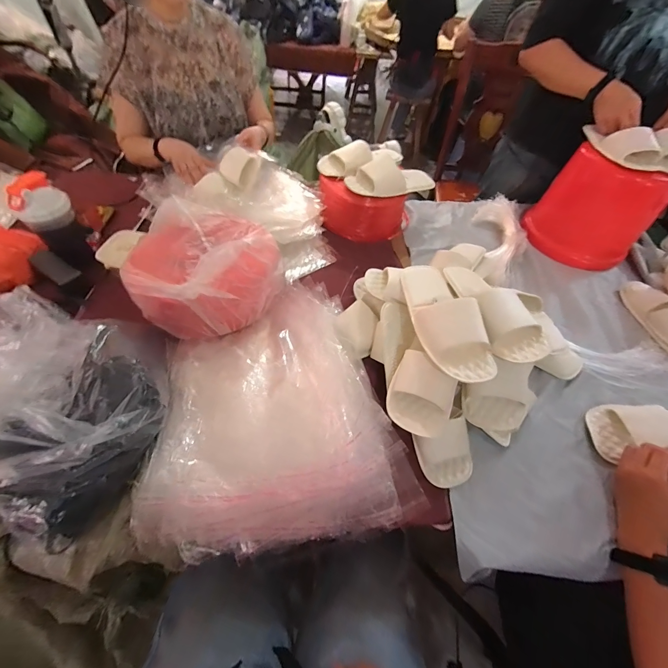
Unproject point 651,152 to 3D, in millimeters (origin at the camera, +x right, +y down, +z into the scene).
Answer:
(695, -397, 674)

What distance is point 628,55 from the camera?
0.729m

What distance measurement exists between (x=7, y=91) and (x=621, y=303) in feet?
7.452

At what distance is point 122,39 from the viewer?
77.9cm

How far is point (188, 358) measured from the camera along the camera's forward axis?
0.576 m

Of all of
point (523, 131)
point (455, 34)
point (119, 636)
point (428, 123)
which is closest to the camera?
point (119, 636)

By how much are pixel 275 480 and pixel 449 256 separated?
0.607m

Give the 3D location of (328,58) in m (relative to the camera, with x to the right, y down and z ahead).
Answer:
(-0.039, -1.913, 2.139)

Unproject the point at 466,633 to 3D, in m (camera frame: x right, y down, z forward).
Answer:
(0.369, 0.836, 0.858)

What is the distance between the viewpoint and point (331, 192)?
0.819 meters

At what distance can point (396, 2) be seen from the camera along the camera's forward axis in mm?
1706

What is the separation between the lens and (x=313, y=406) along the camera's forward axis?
0.522 meters

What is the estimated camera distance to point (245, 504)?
44.7 centimetres

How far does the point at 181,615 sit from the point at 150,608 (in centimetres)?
28.3

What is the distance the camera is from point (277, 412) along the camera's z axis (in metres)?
0.526

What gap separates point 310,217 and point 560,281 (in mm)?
676

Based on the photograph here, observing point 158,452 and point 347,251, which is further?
point 347,251

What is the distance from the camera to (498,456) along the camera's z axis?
55.4 cm

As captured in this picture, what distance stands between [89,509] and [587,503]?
76.6cm

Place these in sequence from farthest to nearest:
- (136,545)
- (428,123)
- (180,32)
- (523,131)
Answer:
(428,123) → (523,131) → (180,32) → (136,545)

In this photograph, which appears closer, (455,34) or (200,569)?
(200,569)

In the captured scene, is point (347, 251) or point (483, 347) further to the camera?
point (347, 251)

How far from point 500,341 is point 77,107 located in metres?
2.012
